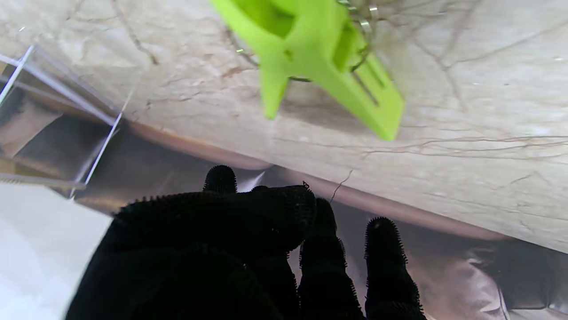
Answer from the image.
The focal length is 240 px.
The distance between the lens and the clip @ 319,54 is 9.9 cm.
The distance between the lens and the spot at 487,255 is 37.8 cm.
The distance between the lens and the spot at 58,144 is 59.3 cm.
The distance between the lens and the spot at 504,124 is 14.3 cm.
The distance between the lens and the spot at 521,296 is 35.1 cm.
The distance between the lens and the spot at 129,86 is 32.9 cm.
